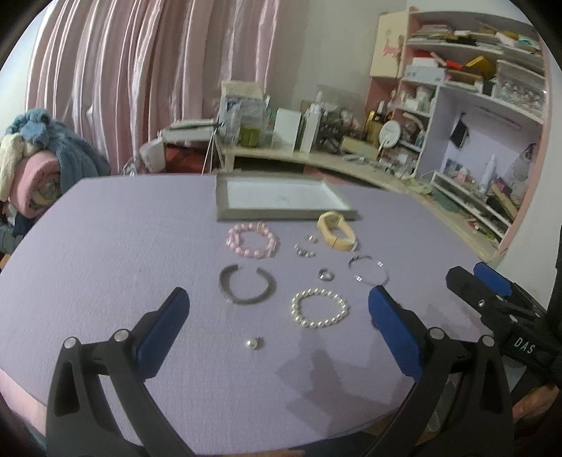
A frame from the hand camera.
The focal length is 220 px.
The grey tray near (x=246, y=213) sits 38.2 cm from the camera.
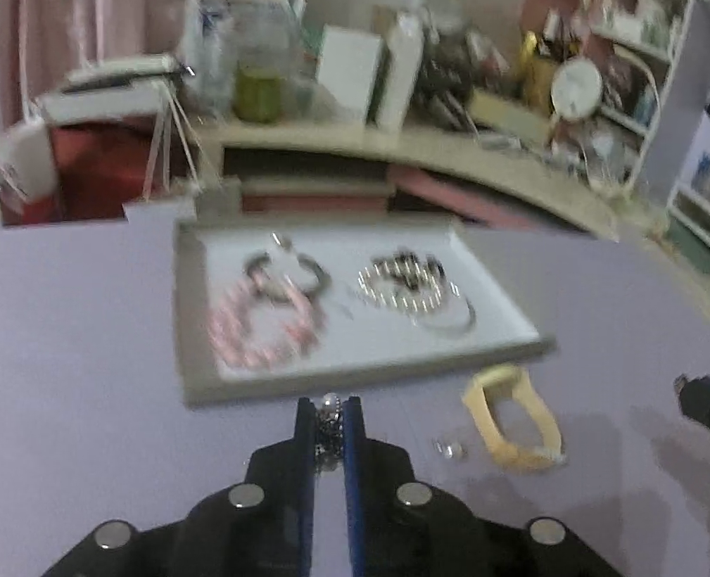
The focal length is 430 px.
The grey jewelry tray near (x=366, y=371) sits 28.0 cm from the camera.
